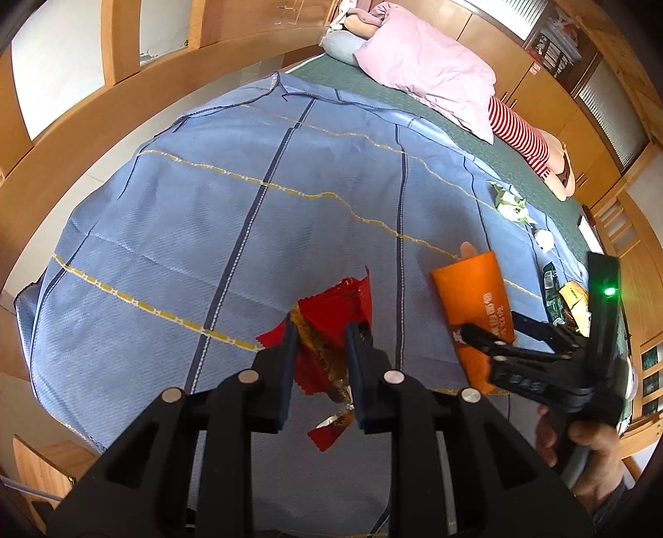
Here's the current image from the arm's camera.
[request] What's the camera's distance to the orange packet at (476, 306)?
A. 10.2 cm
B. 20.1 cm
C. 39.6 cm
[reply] B
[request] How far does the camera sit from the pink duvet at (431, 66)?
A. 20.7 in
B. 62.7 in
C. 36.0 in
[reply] A
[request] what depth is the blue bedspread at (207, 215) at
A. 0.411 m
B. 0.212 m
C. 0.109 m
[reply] B
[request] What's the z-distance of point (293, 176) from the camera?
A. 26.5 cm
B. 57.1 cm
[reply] A
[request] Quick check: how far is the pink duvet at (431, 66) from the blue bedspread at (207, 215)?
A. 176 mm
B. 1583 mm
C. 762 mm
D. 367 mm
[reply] C
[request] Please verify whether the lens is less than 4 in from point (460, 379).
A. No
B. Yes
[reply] A
